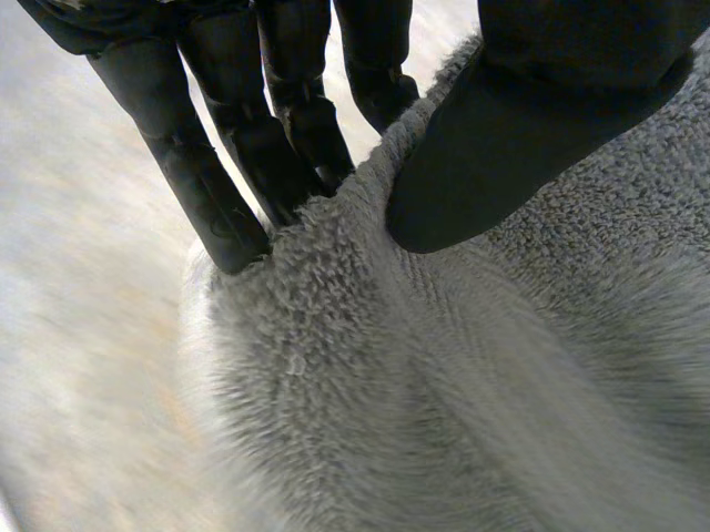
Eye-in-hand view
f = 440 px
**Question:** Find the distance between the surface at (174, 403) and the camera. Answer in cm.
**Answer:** approximately 55.1 cm

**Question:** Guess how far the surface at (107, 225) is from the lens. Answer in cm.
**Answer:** approximately 63.4 cm

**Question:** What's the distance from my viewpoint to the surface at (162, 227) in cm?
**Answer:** approximately 62.8 cm

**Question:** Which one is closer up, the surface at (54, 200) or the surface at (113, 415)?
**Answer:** the surface at (113, 415)

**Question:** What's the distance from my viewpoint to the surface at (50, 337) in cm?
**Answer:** approximately 59.0 cm

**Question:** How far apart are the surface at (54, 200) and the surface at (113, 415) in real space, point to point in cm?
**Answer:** approximately 33.9 cm

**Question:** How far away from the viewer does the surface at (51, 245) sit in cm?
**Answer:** approximately 63.1 cm

